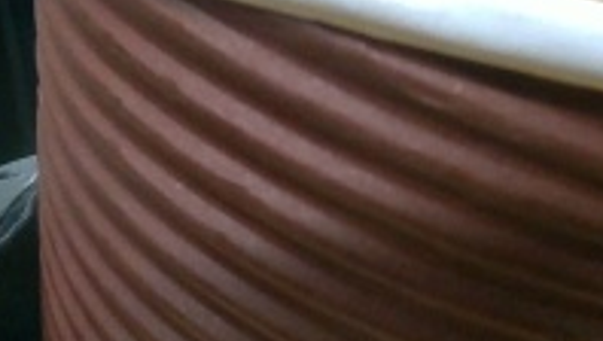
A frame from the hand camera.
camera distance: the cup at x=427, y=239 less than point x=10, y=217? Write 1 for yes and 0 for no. 1
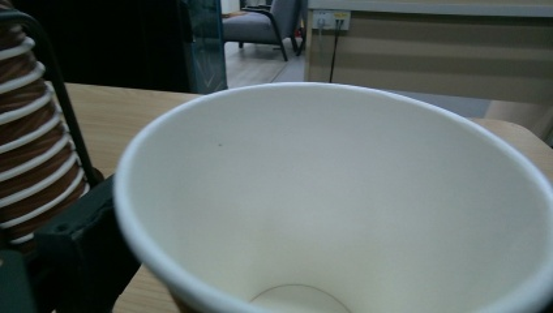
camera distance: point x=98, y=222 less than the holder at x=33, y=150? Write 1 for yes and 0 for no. 1
